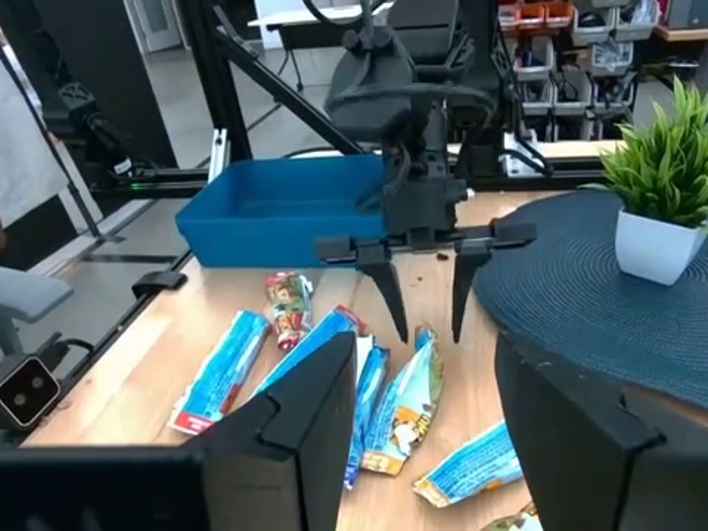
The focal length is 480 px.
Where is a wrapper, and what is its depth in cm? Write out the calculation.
Location: (403, 413)
Edge pixels: (384, 392), (432, 415)
Span in pixels = sqrt((432 - 384)**2 + (415 - 392)**2) = 53 px
Real span ~ 3.9 cm
Distance from the camera = focal length * real span / span in pixels = 480 * 3.9 / 53 = 35.3 cm
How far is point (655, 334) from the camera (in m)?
0.399
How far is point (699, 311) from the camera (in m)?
0.416
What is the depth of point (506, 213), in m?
0.611
